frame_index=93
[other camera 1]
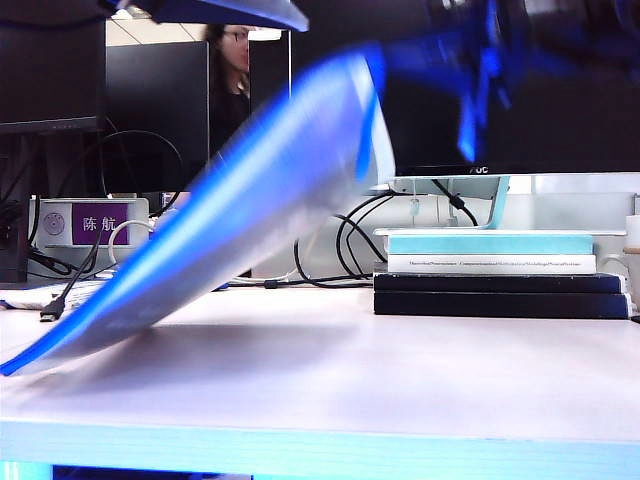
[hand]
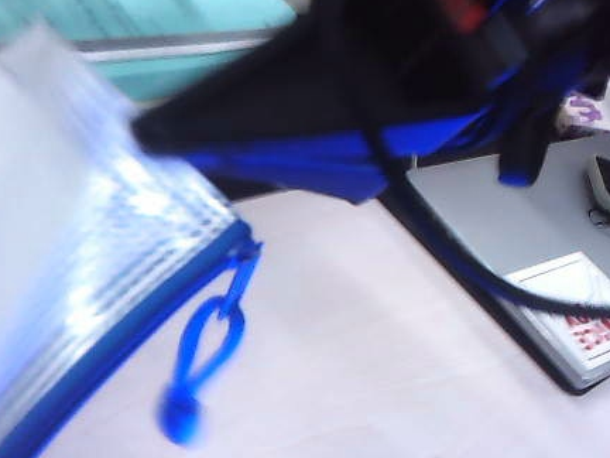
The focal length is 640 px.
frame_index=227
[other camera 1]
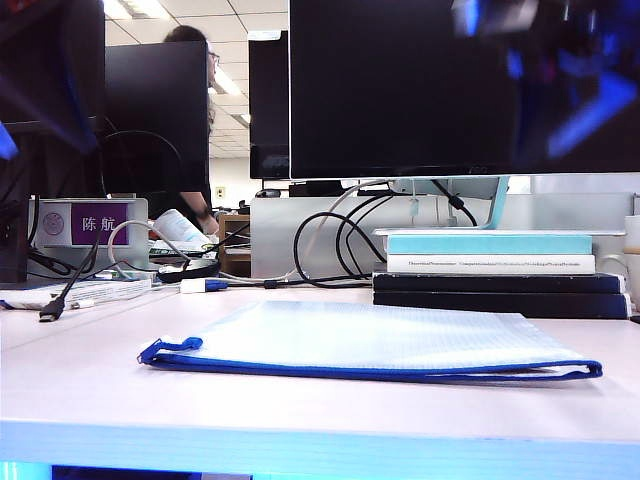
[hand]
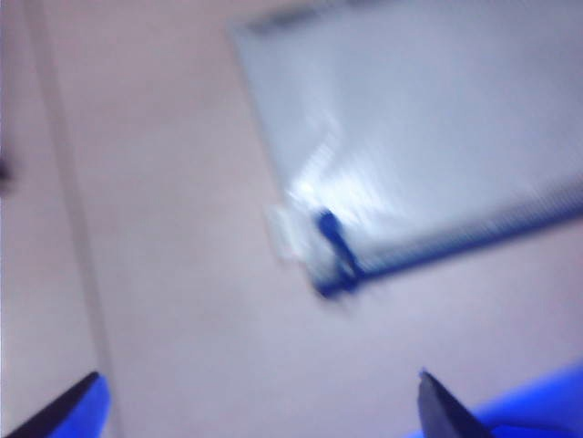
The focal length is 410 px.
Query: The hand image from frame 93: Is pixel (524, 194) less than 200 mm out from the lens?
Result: no
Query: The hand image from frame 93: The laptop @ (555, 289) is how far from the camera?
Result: Around 482 mm.
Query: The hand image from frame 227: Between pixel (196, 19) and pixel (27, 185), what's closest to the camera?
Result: Closer: pixel (27, 185)
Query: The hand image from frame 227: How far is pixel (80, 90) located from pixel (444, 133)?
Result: Just about 299 mm.
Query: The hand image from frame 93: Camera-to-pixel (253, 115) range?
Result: About 157 mm.
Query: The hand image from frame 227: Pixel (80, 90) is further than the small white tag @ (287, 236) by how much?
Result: 60 mm more distance.
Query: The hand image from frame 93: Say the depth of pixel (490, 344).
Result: Roughly 458 mm from the viewpoint.
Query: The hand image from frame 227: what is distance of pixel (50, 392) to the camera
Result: That's 261 mm.
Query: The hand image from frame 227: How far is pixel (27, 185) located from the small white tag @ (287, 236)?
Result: It comes to 206 mm.
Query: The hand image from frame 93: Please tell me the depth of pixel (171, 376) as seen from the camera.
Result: Pixel (171, 376) sits about 383 mm away.
